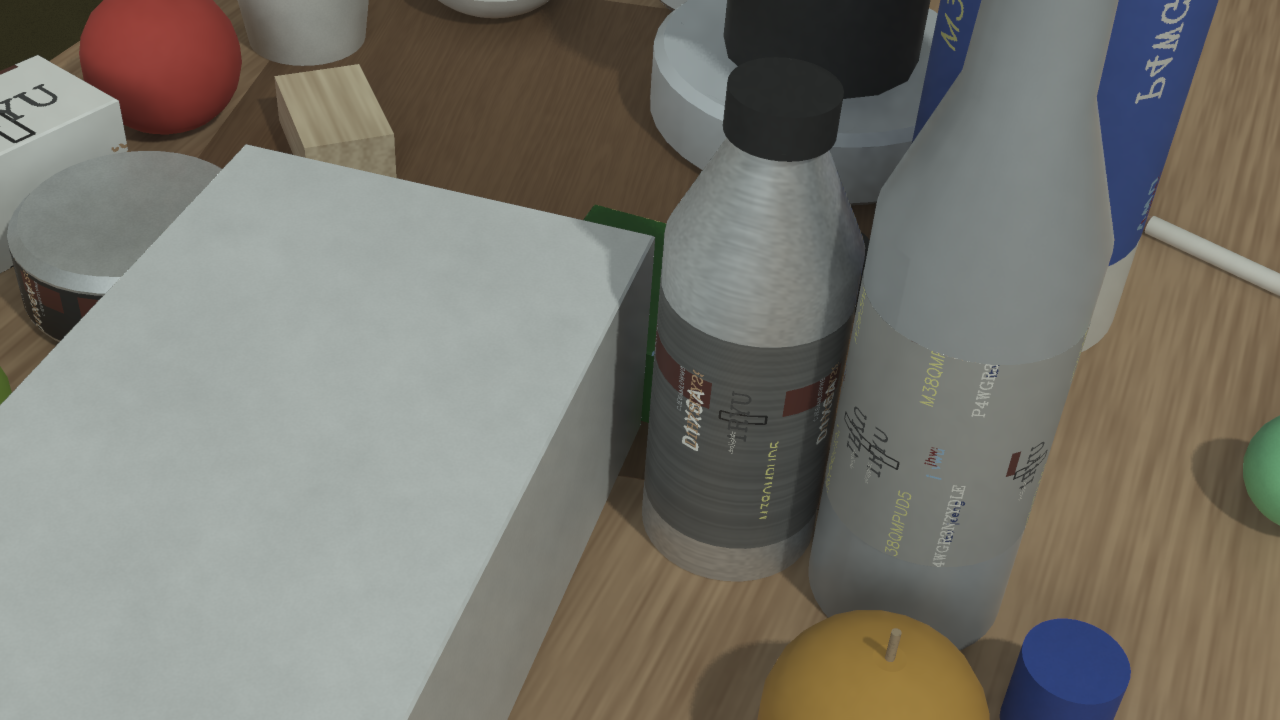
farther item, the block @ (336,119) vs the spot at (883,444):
The block @ (336,119).
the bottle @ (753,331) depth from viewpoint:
42 centimetres.
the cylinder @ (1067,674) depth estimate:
42 centimetres.
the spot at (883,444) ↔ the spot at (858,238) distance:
6 centimetres.
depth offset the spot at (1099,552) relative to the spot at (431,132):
-16 centimetres.
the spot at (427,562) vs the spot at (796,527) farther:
The spot at (796,527).
